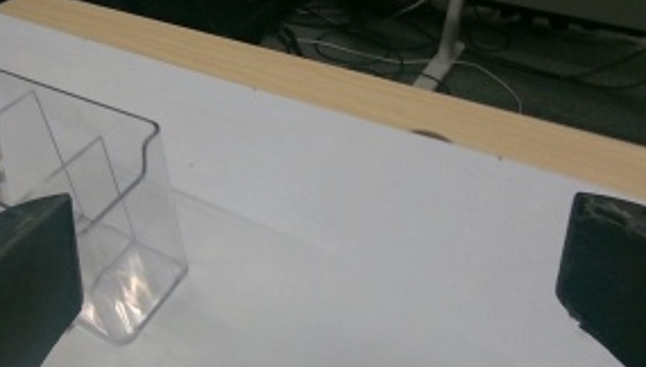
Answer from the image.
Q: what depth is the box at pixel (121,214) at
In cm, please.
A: 20.2
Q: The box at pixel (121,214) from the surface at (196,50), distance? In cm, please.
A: 33.5
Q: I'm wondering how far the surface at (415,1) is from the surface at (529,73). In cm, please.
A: 55.9
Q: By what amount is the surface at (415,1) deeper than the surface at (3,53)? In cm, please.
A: 151.0
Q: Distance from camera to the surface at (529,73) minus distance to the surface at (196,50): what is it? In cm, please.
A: 115.0
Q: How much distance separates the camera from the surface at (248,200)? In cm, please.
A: 32.2
